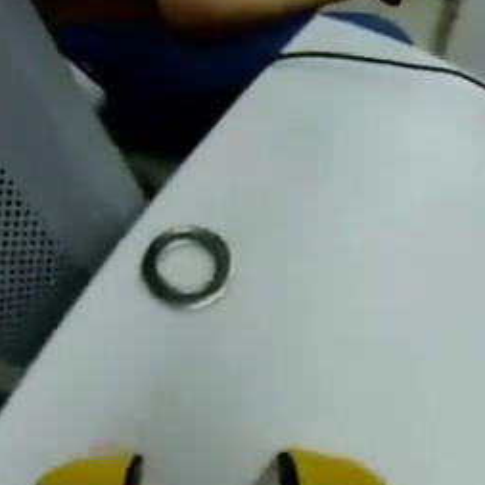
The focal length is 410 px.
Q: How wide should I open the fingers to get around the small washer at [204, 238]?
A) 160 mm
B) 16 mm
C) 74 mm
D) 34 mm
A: D
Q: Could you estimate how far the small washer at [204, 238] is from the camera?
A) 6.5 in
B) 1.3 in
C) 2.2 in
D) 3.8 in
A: A
